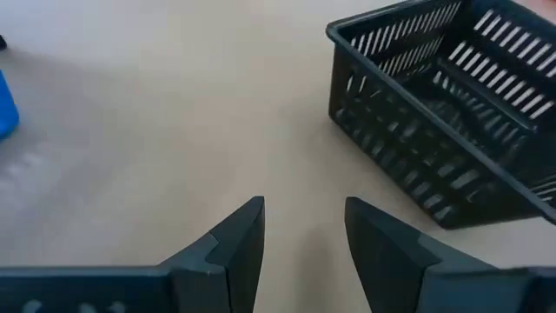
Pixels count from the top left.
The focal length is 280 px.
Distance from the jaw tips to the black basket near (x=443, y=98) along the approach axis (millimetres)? 113 mm
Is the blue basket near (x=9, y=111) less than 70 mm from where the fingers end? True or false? false
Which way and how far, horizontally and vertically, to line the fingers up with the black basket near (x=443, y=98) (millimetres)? 110 mm to the right, 27 mm up
